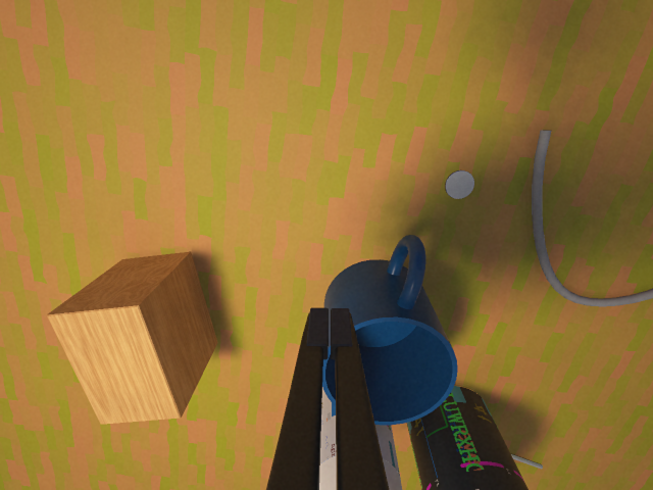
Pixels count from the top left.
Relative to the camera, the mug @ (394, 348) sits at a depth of 29 cm.
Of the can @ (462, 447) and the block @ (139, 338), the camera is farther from the can.
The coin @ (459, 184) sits 25 cm from the camera.
